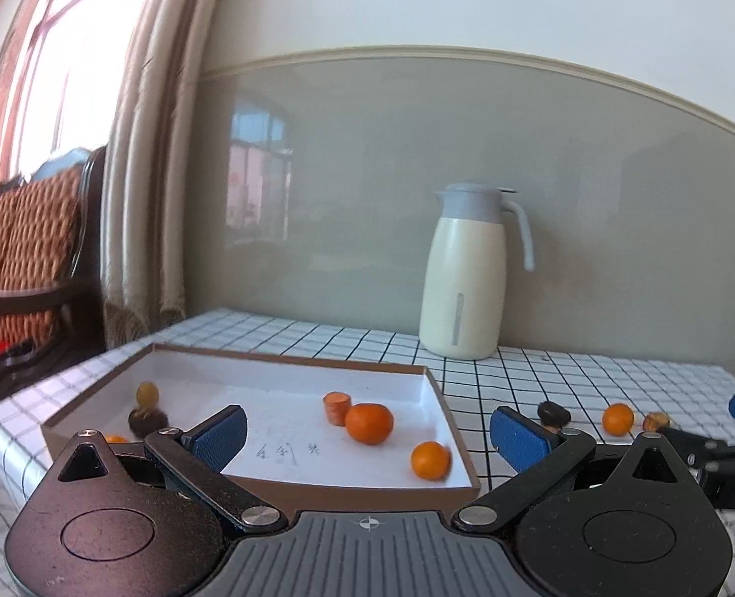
- the point at (169,353) compared to the point at (163,62), nearer: the point at (169,353)
- more distant of the point at (565,564) / the point at (121,334): the point at (121,334)
- the point at (220,426) observed depth: 11.3 cm
- the point at (684,266) depth: 54.7 cm
- camera-to-point at (152,59) distance: 56.4 cm
- range the point at (121,334) to the point at (684,266): 118.3 cm
- the point at (220,426) distance from the point at (163,62): 82.5 cm
